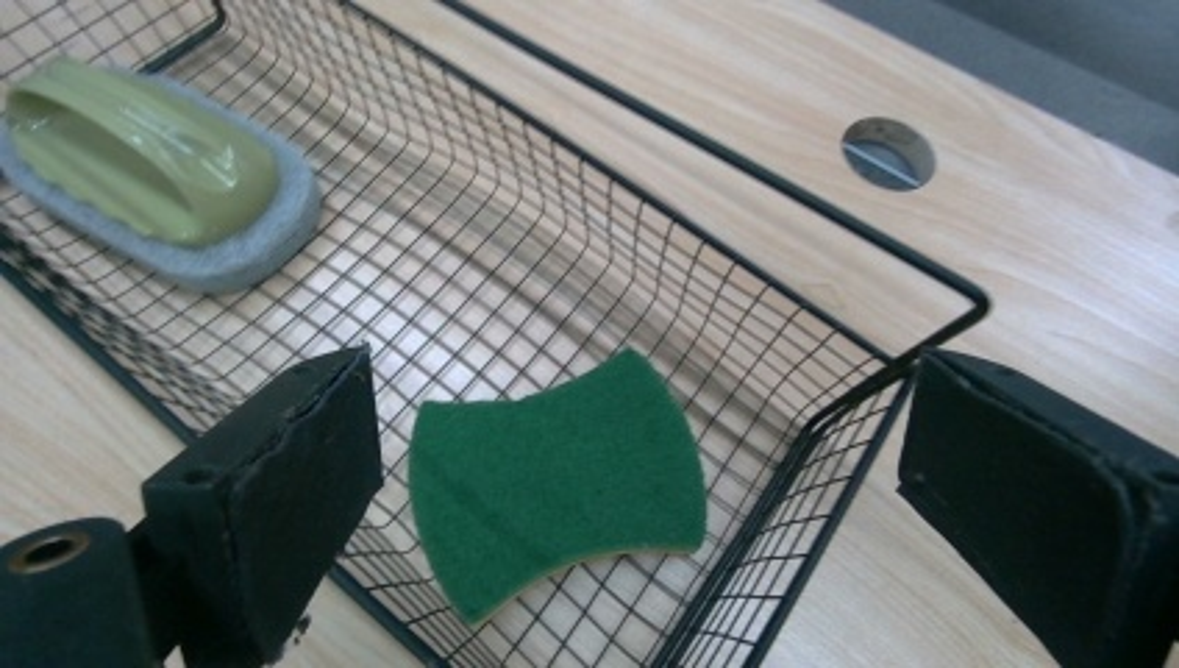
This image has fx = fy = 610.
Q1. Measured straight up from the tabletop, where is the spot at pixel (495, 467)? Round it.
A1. 0.03 meters.

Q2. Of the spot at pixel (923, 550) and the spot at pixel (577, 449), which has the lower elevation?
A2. The spot at pixel (923, 550).

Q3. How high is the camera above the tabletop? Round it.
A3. 0.24 meters.

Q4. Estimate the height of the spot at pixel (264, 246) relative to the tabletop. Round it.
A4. 0.02 meters.

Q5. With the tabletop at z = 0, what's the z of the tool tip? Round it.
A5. 0.13 meters.

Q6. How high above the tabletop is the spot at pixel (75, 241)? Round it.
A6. 0.00 meters.

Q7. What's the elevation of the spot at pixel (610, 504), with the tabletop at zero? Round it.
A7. 0.03 meters.

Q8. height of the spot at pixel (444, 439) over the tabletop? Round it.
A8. 0.03 meters.

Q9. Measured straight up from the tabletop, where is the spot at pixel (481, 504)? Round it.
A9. 0.03 meters.

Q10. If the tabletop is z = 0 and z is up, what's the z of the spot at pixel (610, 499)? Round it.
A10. 0.03 meters.

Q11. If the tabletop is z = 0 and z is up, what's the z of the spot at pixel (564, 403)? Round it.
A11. 0.03 meters.

